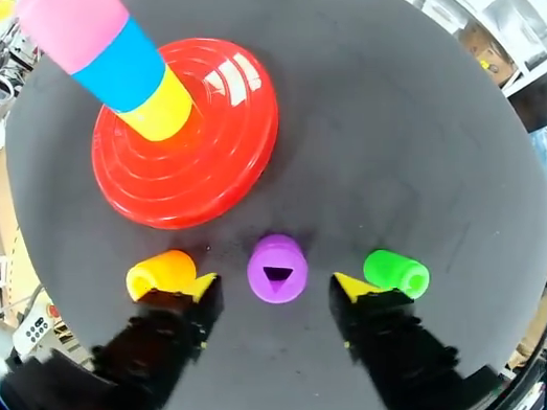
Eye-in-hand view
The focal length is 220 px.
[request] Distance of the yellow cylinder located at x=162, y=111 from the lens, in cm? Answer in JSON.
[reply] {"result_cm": 12}
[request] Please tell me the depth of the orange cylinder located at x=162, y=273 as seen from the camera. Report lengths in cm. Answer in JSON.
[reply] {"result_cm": 12}
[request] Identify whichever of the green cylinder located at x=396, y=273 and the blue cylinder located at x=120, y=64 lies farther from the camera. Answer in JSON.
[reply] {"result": "green cylinder"}
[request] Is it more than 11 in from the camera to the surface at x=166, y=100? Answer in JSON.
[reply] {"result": false}
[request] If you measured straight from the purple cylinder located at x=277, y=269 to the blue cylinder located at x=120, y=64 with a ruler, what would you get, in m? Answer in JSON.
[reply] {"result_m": 0.13}
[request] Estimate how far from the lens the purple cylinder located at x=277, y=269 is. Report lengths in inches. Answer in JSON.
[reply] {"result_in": 4}
